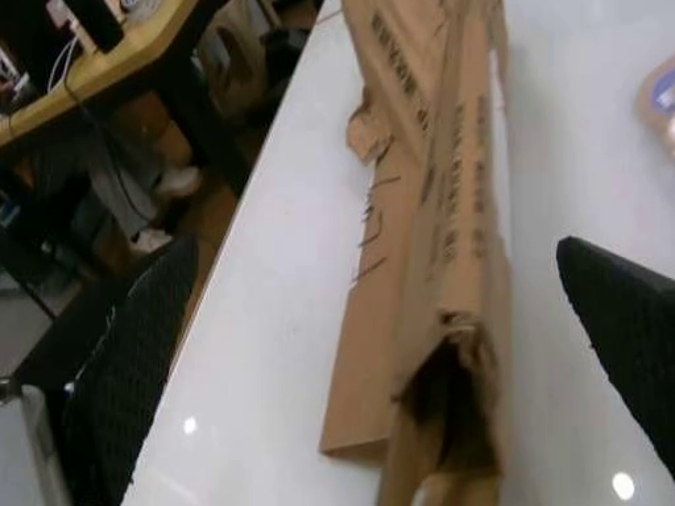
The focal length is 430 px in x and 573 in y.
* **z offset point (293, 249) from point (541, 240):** 8 centimeters
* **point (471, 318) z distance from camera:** 10 centimeters
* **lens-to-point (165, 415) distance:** 25 centimeters
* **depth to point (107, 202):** 168 centimeters
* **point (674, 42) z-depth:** 21 centimeters
